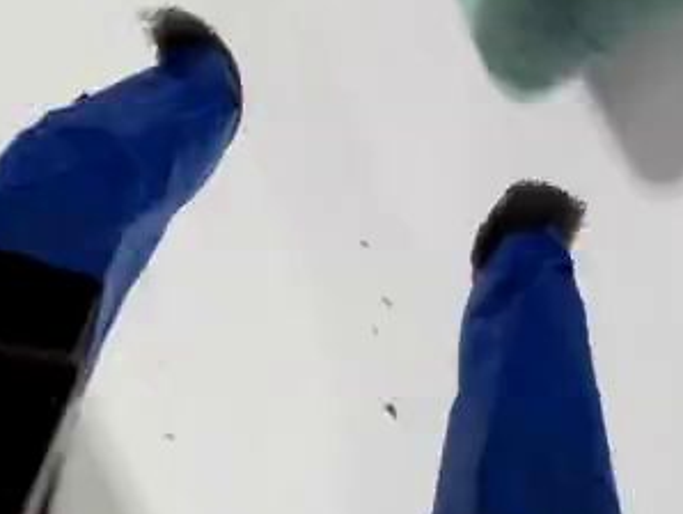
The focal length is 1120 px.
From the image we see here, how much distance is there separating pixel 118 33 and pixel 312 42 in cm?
7.0

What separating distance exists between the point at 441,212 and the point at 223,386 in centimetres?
11.5

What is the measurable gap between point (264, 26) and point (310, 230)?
5.2 centimetres

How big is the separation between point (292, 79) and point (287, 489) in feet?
0.439

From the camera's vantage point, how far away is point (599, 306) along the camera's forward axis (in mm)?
243

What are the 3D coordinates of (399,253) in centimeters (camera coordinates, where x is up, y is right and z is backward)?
(0.1, 1.4, -27.8)

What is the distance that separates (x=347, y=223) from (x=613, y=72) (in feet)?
0.291

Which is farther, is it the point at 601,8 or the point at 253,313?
the point at 253,313

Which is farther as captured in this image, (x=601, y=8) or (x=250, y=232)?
(x=250, y=232)

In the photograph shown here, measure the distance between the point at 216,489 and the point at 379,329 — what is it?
0.111 metres

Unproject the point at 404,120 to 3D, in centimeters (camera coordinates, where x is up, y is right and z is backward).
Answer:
(3.1, 1.5, -26.1)

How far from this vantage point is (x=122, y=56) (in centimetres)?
31.9

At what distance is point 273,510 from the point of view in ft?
1.173

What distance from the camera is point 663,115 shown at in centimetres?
21.7

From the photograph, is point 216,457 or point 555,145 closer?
point 555,145

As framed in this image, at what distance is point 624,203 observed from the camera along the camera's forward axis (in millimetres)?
230

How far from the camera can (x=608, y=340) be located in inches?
9.65

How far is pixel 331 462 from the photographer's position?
0.329 m

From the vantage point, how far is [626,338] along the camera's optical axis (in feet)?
0.793

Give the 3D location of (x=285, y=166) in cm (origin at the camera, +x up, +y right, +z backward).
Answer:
(2.3, -1.4, -29.3)

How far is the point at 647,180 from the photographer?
0.735 feet

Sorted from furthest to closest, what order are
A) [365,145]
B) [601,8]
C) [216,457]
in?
[216,457] → [365,145] → [601,8]

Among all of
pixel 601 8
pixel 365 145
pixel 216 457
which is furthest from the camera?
pixel 216 457
